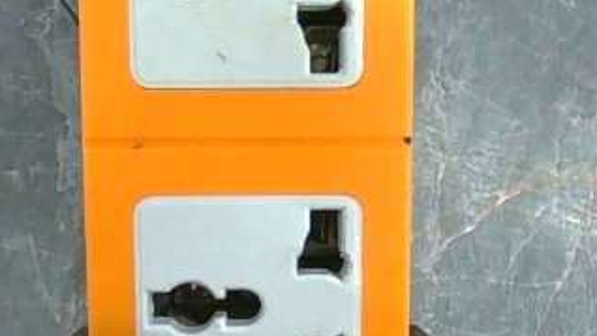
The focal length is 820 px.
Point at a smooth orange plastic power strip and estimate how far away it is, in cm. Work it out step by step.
Position in the image: (243, 143)
Edge pixels: (85, 236), (412, 236)
Span in pixels = 412 - 85 = 327 px
Real span: about 4.8 cm
Distance = focal length * real span / span in pixels = 820 * 4.8 / 327 = 12.0 cm
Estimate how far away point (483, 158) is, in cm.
33.3
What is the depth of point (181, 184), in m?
0.117
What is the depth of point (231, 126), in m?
0.116
